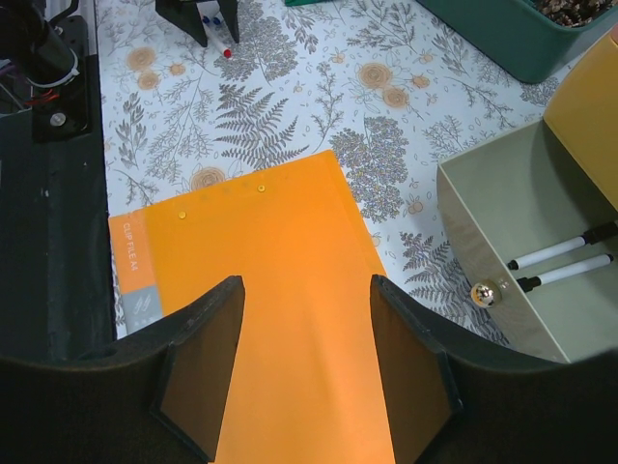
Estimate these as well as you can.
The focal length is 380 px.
Quick one: depth of pixel (181,235)?
(1) 0.173 m (2) 0.258 m (3) 0.385 m (4) 0.116 m

(3)

In the actual world, pixel (183,57) is how far from pixel (210,251)?
(1) 0.276 m (2) 0.534 m

(1)

Compared with pixel (519,359), is pixel (210,251) closer to the camera?
(1) Yes (2) No

(2)

Could you estimate how far pixel (313,21) is from the camera?
(1) 0.495 m (2) 0.270 m

(1)

Okay, pixel (183,57) versus pixel (203,309): which one's closer to the camera?
(1) pixel (183,57) (2) pixel (203,309)

(2)

Could you estimate how far pixel (246,421) is from the camera?
(1) 0.177 m (2) 0.327 m

(2)

